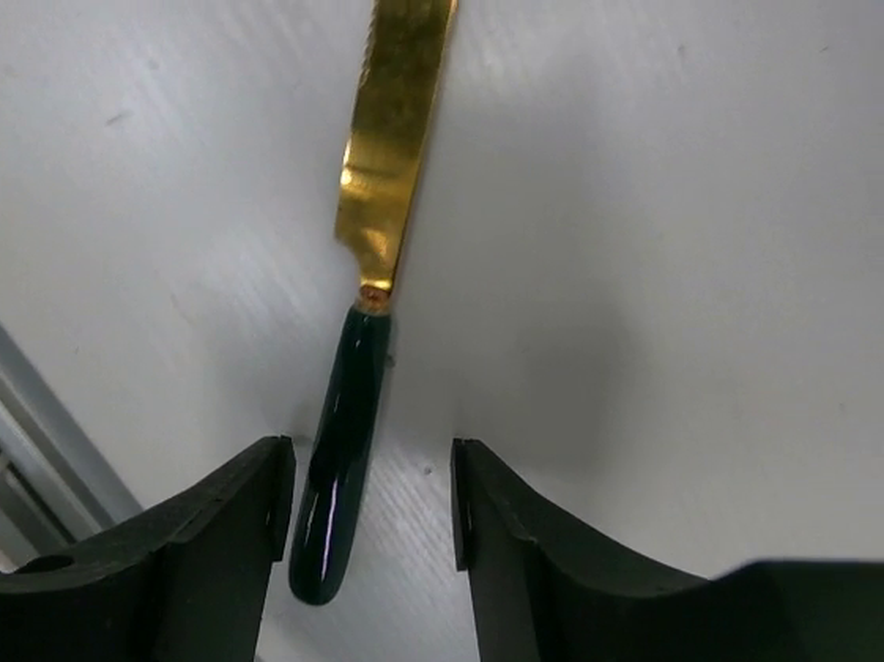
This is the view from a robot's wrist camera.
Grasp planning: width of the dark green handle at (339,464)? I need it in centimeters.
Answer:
1.3 centimeters wide.
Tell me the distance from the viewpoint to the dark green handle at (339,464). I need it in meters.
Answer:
Roughly 0.142 meters from the viewpoint.
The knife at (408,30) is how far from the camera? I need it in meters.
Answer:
Somewhere near 0.118 meters.
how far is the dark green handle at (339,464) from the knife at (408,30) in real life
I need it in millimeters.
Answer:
About 91 millimeters.
